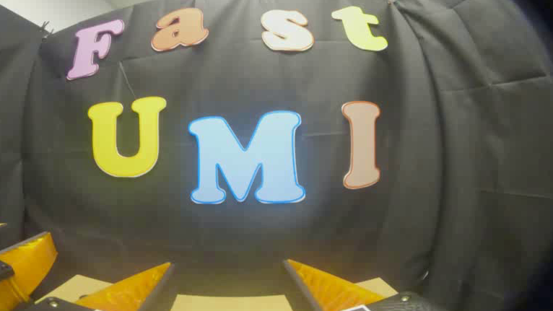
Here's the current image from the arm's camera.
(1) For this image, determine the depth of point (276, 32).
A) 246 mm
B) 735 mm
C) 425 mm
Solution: B
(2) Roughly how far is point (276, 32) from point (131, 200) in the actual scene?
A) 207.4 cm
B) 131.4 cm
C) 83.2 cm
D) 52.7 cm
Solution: C
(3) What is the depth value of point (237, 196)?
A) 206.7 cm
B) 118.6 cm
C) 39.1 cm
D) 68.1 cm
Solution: D
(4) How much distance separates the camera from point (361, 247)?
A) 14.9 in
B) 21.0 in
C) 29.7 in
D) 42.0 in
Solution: C
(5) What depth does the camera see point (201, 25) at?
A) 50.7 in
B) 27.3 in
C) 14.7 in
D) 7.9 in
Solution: B
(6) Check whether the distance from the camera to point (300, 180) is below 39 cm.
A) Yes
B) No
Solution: B
